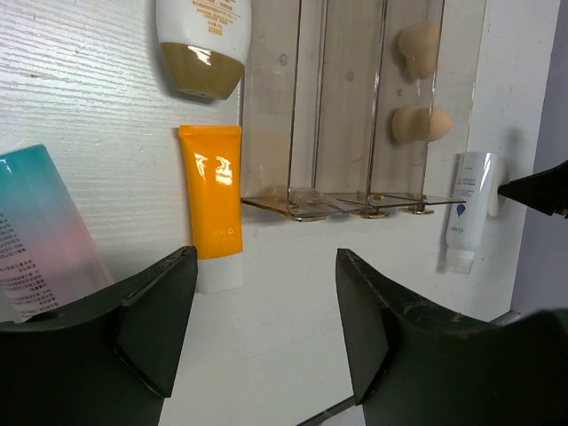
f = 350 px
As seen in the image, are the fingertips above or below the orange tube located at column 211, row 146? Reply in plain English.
The fingertips appear below the orange tube located at column 211, row 146 in the image.
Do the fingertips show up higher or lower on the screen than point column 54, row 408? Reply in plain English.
The fingertips are higher in the image.
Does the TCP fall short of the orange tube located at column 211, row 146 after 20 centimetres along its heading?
no
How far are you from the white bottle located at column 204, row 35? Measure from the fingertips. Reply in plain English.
About 14.0 centimetres straight-line.
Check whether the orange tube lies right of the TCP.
no
